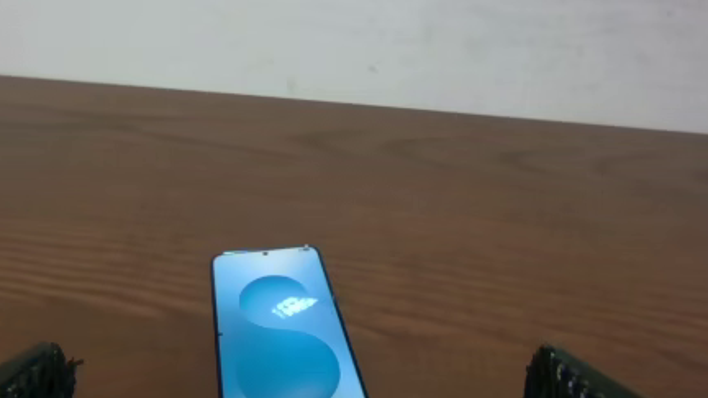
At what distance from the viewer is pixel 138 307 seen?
12.61 inches

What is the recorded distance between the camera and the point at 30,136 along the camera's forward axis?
48.3 centimetres

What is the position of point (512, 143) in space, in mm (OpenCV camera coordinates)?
(162, -58, 569)

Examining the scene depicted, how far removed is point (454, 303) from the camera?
0.356 m

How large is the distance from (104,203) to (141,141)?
0.109 metres

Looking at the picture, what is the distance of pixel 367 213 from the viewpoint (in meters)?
0.433

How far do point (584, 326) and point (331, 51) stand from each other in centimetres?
38.0

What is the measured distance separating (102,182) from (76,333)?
0.553 ft

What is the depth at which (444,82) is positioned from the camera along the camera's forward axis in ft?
1.999

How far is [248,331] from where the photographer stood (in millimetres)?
305

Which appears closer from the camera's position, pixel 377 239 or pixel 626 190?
pixel 377 239

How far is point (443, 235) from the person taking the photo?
0.420 metres

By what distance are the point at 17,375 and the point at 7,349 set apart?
10.18 inches

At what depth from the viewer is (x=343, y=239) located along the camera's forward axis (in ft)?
1.313

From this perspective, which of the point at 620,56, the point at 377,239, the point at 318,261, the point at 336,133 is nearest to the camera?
the point at 318,261

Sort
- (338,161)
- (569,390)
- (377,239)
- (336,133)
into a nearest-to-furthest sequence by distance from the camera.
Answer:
1. (569,390)
2. (377,239)
3. (338,161)
4. (336,133)

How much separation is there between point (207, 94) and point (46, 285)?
1.095 feet

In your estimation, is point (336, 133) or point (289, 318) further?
point (336, 133)

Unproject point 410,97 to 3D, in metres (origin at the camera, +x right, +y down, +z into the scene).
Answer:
(0.063, -0.117, 0.619)

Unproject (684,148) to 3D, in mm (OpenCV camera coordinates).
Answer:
(352, -55, 602)

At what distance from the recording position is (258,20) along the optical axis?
0.568m

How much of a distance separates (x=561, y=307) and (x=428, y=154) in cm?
21.0

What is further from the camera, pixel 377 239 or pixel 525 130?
pixel 525 130
